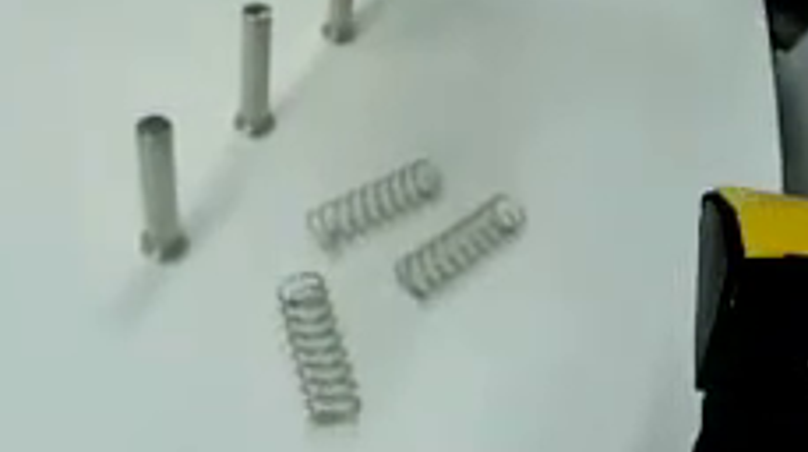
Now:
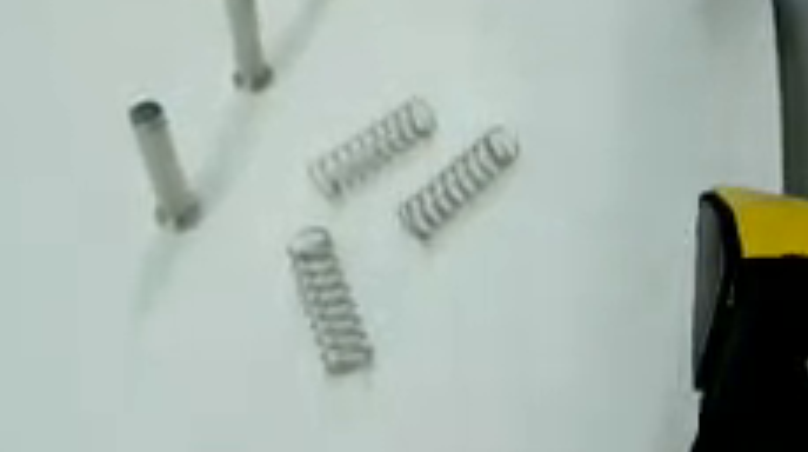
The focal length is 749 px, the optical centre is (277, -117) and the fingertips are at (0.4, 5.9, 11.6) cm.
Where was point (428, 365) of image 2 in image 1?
[417, 419]
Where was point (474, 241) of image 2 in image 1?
[471, 304]
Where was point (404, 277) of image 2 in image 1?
[397, 333]
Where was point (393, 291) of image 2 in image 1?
[385, 346]
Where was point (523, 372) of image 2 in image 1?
[515, 435]
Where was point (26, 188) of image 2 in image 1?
[11, 198]
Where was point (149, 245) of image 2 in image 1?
[135, 273]
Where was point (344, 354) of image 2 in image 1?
[331, 403]
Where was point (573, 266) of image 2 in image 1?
[570, 334]
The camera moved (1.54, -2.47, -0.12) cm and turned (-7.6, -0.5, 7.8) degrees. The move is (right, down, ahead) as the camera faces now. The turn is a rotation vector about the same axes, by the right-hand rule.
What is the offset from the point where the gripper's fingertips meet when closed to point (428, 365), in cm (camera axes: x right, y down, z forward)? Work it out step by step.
Match in image 1: (417, 419)
Lens distortion: too large to triangulate
Depth by eye ≈ 19.6 cm
Right of the camera ≈ 4.7 cm
Down from the camera ≈ 15.1 cm
Offset = (right, down, depth) − fingertips = (4.7, 15.1, 19.6) − (0.4, 5.9, 11.6) = (4.3, 9.2, 8.0) cm
Is that point where the fingertips would close? no
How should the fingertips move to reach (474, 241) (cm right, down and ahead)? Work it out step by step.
Match in image 1: (471, 304)
Lens distortion: too large to triangulate
Depth by eye ≈ 23.6 cm
Right of the camera ≈ 6.9 cm
Down from the camera ≈ 12.6 cm
Offset = (right, down, depth) − fingertips = (6.9, 12.6, 23.6) − (0.4, 5.9, 11.6) = (6.5, 6.7, 12.0) cm
Is that point where the fingertips would close? no
